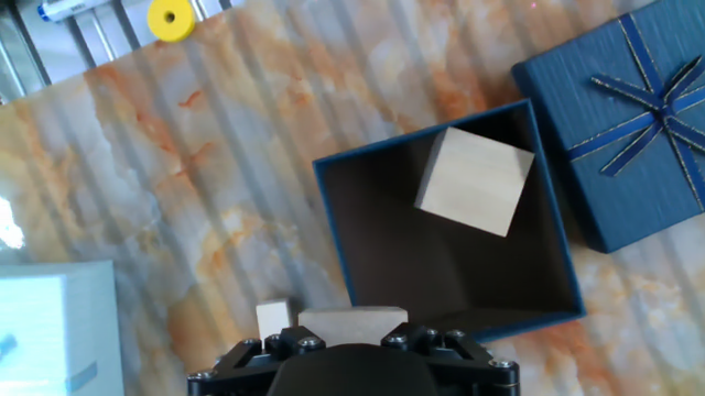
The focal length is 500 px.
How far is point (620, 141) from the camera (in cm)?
35.4
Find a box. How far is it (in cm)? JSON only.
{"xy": [478, 282], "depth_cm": 39.7}
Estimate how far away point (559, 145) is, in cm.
36.0
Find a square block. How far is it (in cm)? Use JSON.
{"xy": [478, 166], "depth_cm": 33.3}
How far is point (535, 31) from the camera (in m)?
0.382
